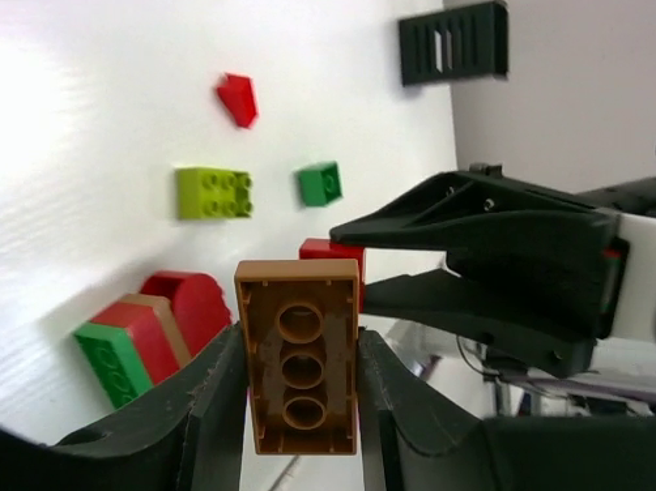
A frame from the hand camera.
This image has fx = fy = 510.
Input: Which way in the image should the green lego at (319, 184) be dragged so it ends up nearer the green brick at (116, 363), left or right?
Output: left
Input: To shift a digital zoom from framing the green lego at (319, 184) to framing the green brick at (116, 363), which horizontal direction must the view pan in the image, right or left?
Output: left
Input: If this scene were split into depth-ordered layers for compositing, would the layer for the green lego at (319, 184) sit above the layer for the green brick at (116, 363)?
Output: no
